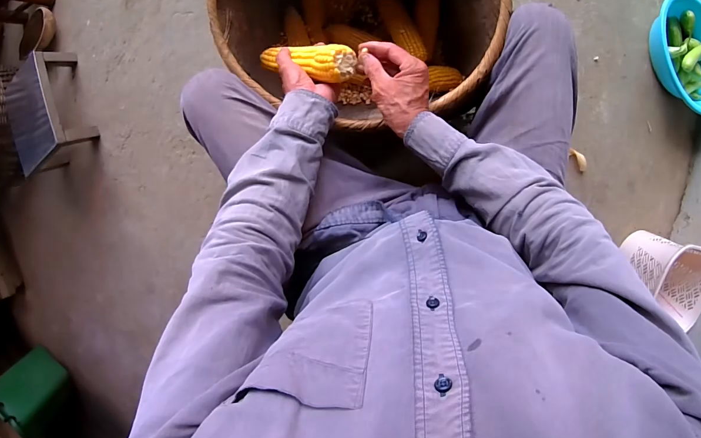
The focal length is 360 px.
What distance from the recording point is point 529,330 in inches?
8.25

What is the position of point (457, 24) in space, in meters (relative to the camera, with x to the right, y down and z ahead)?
(0.251, -0.450, 0.727)

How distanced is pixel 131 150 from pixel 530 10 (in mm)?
1126

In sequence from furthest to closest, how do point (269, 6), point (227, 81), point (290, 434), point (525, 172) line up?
point (269, 6), point (227, 81), point (525, 172), point (290, 434)

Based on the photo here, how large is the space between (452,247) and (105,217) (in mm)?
1250

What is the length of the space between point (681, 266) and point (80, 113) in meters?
2.095

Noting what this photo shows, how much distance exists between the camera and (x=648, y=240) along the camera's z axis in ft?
2.610

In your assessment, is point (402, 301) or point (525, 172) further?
point (525, 172)

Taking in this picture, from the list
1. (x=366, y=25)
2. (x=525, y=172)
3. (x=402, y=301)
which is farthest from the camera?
(x=366, y=25)

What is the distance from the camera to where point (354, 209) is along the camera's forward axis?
1.563ft

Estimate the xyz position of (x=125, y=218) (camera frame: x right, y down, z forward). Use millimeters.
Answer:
(-779, 4, 1083)

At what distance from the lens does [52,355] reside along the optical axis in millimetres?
1525

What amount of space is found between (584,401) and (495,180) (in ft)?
0.873

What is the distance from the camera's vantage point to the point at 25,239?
1222mm

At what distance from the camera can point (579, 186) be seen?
34.06 inches

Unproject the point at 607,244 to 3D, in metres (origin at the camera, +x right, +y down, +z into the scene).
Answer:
(0.251, 0.027, 0.288)

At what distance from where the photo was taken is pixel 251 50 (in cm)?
61.7

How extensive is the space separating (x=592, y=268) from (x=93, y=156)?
1.373m

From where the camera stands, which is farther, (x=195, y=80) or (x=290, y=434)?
(x=195, y=80)

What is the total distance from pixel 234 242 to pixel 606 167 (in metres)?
1.002

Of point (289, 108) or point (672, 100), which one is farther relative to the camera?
point (672, 100)

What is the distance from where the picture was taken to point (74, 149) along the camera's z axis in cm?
102.2

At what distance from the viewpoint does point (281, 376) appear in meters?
0.208
